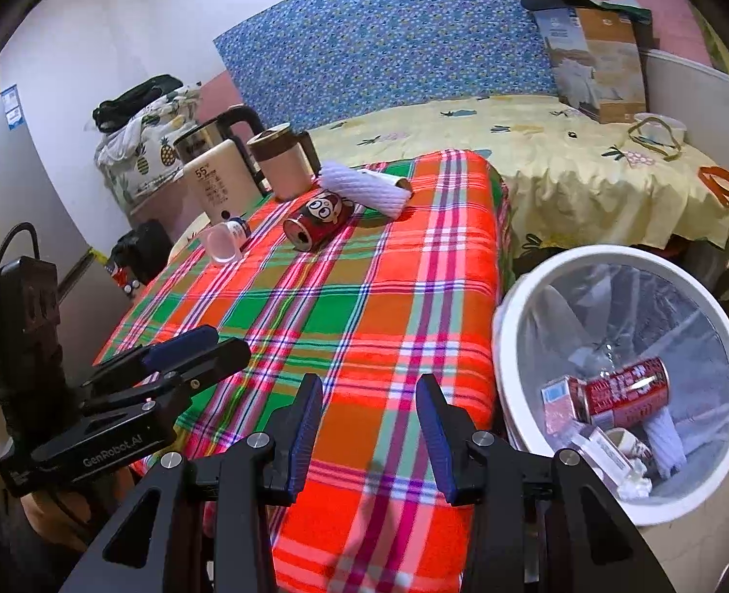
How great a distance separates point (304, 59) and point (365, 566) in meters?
1.70

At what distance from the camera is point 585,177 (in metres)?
0.46

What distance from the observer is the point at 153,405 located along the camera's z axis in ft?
0.30

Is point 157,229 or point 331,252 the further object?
point 157,229

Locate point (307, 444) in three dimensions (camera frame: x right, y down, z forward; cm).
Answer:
(-1.8, 4.6, 8.4)

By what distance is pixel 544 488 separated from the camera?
2.27 inches

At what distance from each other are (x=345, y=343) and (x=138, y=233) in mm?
1270

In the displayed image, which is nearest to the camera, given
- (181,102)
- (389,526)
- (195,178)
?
(389,526)

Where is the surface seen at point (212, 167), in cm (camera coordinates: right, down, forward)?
(-28.9, -25.2, 48.2)

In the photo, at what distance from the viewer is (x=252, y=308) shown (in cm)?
30.6

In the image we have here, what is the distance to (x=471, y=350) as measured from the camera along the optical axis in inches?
7.58

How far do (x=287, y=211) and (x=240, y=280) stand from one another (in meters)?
0.17

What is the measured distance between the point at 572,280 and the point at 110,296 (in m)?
1.10

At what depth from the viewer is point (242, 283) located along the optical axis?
1.148 feet

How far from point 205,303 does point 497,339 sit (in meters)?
0.34

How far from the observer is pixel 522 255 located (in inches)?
24.29

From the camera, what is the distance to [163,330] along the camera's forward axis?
33.5 centimetres

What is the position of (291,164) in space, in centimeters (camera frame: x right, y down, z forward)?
(-12.8, -23.4, 48.1)

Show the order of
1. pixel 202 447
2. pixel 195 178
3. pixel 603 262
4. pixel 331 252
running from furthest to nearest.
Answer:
pixel 195 178
pixel 331 252
pixel 603 262
pixel 202 447

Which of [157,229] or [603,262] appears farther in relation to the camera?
[157,229]

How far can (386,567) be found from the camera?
4.22 inches

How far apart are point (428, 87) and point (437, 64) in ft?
0.44

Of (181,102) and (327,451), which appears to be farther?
(181,102)
